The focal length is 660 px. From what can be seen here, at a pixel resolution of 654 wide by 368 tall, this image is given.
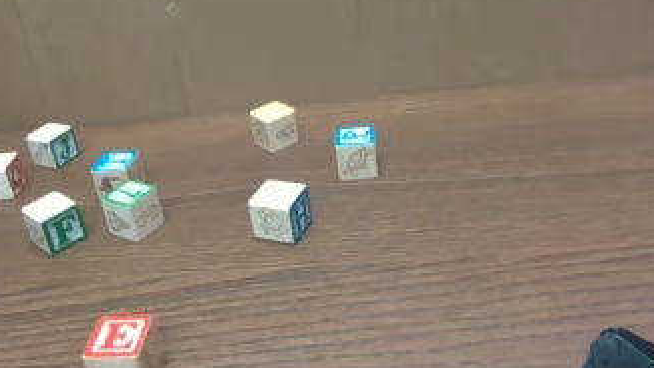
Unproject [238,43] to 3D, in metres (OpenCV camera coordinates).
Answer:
(-0.083, -0.132, 0.599)

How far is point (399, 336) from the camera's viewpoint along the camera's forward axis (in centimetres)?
36.0

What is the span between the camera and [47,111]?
0.643 metres

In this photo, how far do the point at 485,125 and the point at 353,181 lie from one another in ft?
0.434

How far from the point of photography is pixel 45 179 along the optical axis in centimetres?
55.3

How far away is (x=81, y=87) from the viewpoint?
62.7 cm

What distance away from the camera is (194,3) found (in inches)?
22.80

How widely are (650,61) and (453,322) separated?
0.370 metres

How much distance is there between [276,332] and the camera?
37.1 centimetres

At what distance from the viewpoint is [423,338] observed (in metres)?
0.358

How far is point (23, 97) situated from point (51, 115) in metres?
0.033

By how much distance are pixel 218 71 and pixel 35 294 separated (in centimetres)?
27.9

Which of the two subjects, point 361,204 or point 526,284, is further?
point 361,204

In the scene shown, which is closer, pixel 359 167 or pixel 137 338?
pixel 137 338

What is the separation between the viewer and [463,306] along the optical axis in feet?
1.227

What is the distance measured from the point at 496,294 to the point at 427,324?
4.5cm

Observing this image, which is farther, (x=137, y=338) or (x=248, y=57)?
(x=248, y=57)

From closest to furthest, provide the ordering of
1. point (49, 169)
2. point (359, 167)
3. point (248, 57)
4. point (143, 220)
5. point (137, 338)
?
point (137, 338)
point (143, 220)
point (359, 167)
point (49, 169)
point (248, 57)

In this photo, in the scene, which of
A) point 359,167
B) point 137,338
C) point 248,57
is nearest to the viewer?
point 137,338

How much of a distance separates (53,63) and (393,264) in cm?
40.5

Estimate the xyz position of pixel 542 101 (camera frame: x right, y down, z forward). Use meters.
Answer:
(0.185, -0.072, 0.577)

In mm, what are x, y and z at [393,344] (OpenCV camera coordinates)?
(34, 83, 356)

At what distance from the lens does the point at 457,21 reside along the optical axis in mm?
583
